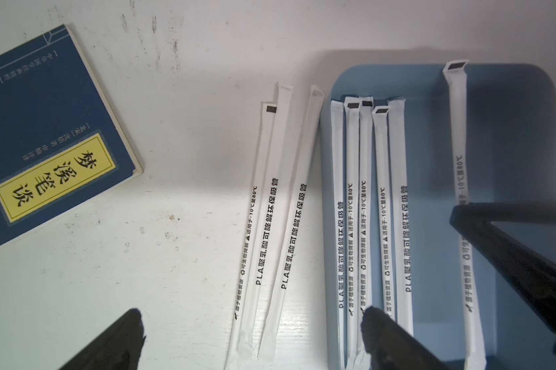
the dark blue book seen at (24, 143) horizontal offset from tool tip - 190 millimetres left.
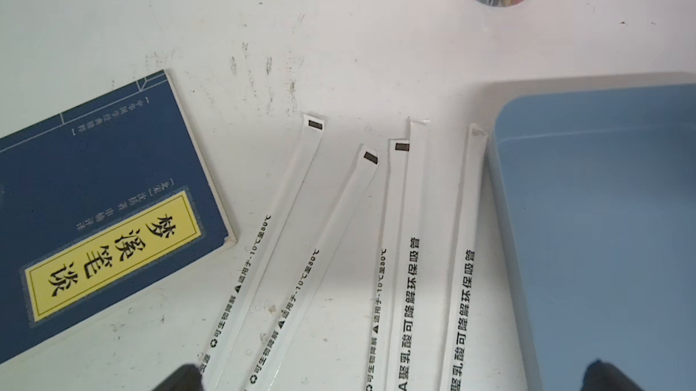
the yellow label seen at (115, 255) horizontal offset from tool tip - 166 millimetres left.
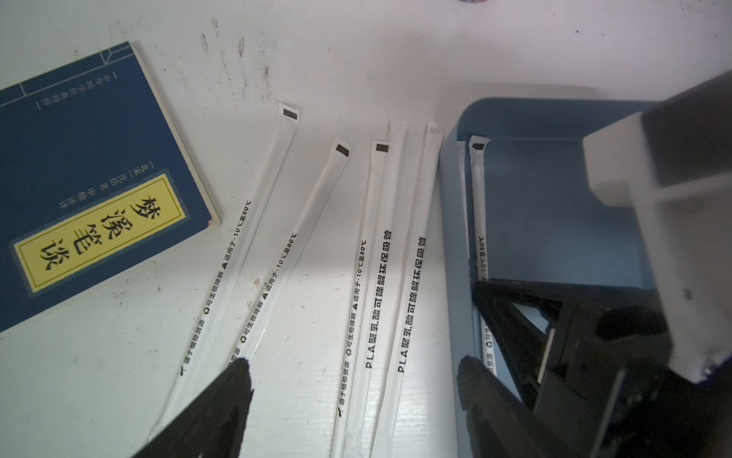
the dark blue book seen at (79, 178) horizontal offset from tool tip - 176 millimetres left.
